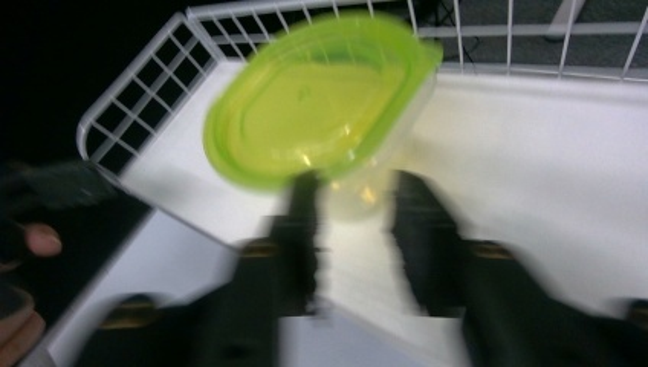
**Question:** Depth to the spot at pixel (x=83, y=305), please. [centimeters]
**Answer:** around 52.2 centimeters

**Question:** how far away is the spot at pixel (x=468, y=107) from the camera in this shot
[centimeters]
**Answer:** around 18.7 centimeters

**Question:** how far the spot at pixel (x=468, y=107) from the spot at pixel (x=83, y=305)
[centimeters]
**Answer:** around 61.8 centimeters

